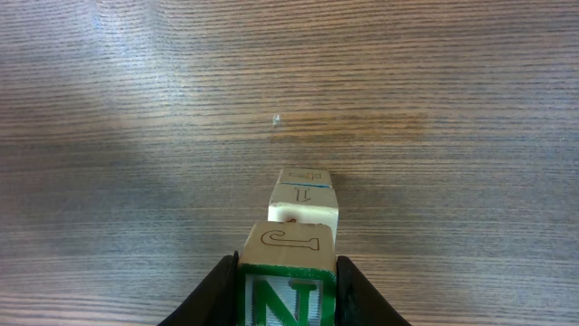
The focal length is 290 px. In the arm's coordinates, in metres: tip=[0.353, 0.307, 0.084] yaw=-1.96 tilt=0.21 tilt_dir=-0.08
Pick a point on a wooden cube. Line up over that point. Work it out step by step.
Wooden cube: pixel (286, 268)
Spot straight below the gripper: (286, 269)
Gap right in the image ≈ 0.000 m
Gap up in the image ≈ 0.006 m
Image right, in the arm's axes = (cos(yaw), sin(yaw)) = (cos(-1.96), sin(-1.96)) = (-0.379, -0.925)
Image up, in the arm's axes = (-sin(yaw), cos(yaw)) = (0.925, -0.379)
Move = gap right × image right + gap up × image up = 0.000 × (-0.379, -0.925) + 0.006 × (0.925, -0.379) = (0.006, -0.002) m
New position = tip + move = (0.353, 0.307) + (0.006, -0.002) = (0.359, 0.305) m
Distance to move = √(0.006² + (-0.002)²) = 0.006 m
Already lined up (within 0.02 m)? 0.006 < 0.02, so yes
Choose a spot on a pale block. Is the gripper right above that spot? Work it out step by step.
Pale block: pixel (302, 204)
Spot straight below the gripper: (286, 269)
Gap right in the image ≈ 0.004 m
Gap up in the image ≈ 0.008 m
Image right, in the arm's axes = (cos(yaw), sin(yaw)) = (cos(-1.96), sin(-1.96)) = (-0.379, -0.925)
Image up, in the arm's axes = (-sin(yaw), cos(yaw)) = (0.925, -0.379)
Move = gap right × image right + gap up × image up = 0.004 × (-0.379, -0.925) + 0.008 × (0.925, -0.379) = (0.006, -0.007) m
New position = tip + move = (0.353, 0.307) + (0.006, -0.007) = (0.359, 0.300) m
Distance to move = √(0.006² + (-0.007)²) = 0.009 m
Lined up (within 0.02 m)? 0.009 < 0.02, so yes
